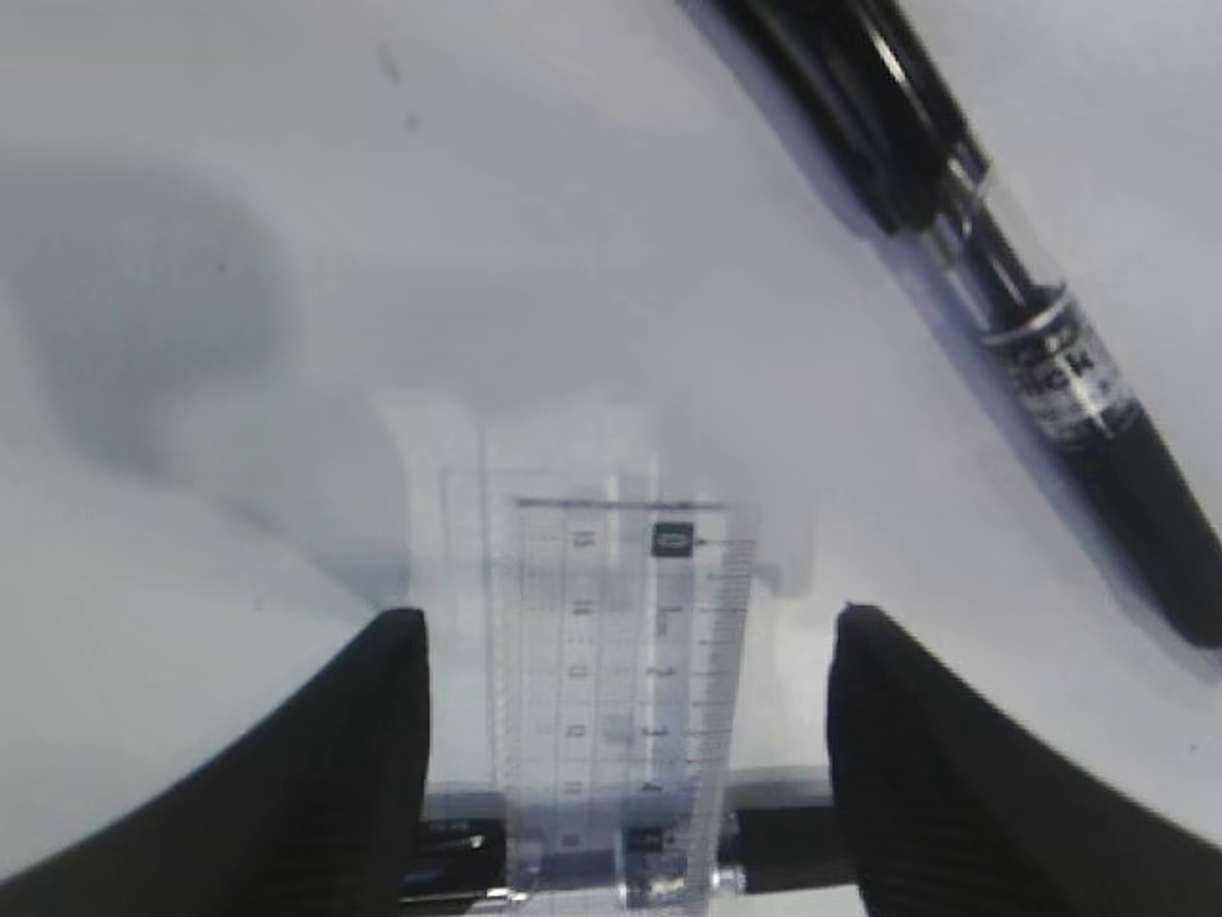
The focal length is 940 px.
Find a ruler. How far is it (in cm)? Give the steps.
Position in the image: (621, 587)
Edge pixels: (493, 696), (736, 696)
Size in the image = 736 - 493 = 243 px
Actual size ~ 3.6 cm
Distance from the camera = focal length * actual size / size in the image = 940 * 3.6 / 243 = 13.9 cm
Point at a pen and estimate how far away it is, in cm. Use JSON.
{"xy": [850, 58], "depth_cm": 10.5}
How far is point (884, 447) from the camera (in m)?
0.129
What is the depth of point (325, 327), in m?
0.121
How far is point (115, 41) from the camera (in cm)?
11.0
